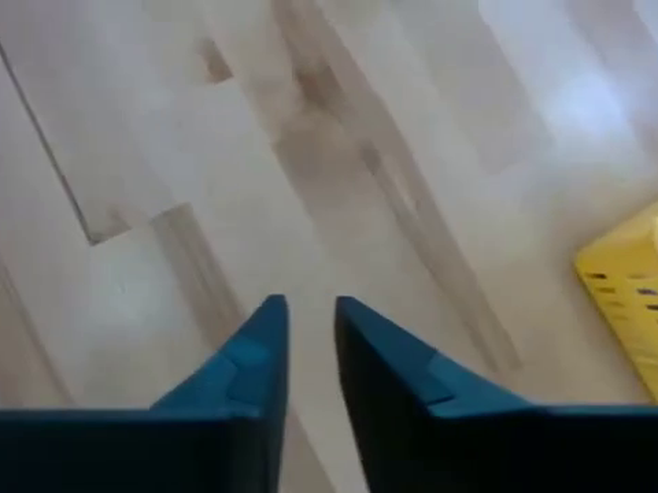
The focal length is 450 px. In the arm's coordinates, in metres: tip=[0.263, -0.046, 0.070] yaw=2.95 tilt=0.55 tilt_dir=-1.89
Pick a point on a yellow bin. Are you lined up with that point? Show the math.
Yellow bin: at (647, 269)
Where the gripper would land: (289, 324)
Offset right in the picture ~ 0.133 m
Offset up in the picture ~ 0.020 m
Picture right, in the arm's axes = (cos(yaw), sin(yaw)) = (cos(2.95), sin(2.95)) = (-0.982, 0.190)
Picture up, in the arm's axes = (-sin(yaw), cos(yaw)) = (-0.190, -0.982)
Move = offset right * picture right + offset up * picture up = 0.133 * (-0.982, 0.190) + 0.020 * (-0.190, -0.982) = (-0.134, 0.006) m
New position = tip + move = (0.263, -0.046) + (-0.134, 0.006) = (0.129, -0.040) m
Length of the move = sqrt((-0.134)**2 + 0.006**2) = 0.134 m
Lined up (within 0.02 m)? 0.134 >= 0.02, so no
